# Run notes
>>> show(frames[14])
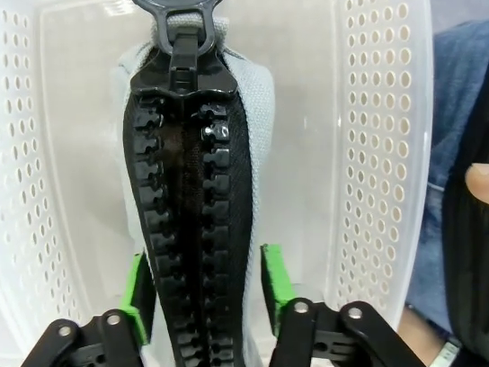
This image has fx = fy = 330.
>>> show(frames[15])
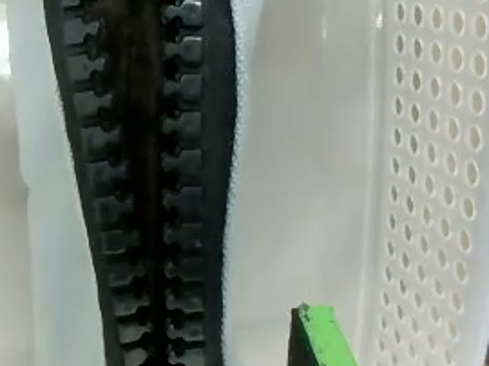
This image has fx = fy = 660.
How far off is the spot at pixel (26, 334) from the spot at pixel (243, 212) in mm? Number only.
107
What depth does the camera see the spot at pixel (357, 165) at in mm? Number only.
251
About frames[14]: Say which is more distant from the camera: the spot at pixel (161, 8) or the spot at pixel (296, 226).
spot at pixel (296, 226)
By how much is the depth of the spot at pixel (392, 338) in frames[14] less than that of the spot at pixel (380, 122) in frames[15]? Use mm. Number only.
160
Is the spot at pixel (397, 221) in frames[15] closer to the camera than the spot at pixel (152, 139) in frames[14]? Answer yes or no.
no
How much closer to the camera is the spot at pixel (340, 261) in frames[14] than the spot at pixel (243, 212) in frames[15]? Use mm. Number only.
45
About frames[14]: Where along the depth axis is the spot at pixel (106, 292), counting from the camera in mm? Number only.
230
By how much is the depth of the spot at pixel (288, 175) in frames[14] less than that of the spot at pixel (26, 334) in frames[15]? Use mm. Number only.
62
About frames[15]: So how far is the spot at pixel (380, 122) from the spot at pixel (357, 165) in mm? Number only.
19
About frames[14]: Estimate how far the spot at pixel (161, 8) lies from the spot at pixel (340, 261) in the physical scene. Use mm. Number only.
182
